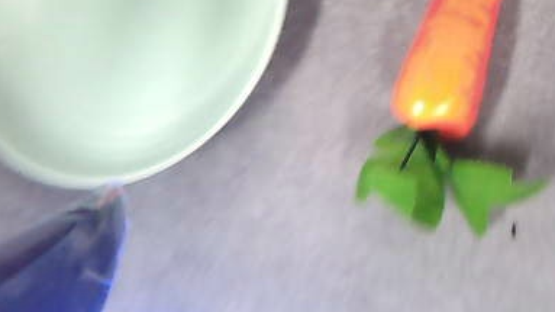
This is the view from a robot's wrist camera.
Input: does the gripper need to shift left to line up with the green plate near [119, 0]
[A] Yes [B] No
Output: [A] Yes
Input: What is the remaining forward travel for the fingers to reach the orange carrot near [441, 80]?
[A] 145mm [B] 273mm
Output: [A] 145mm
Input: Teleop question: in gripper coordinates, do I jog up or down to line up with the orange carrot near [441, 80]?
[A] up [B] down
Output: [B] down
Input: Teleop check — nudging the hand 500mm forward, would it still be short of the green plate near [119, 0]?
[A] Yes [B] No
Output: [B] No
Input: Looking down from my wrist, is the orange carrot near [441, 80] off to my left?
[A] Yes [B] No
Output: [B] No
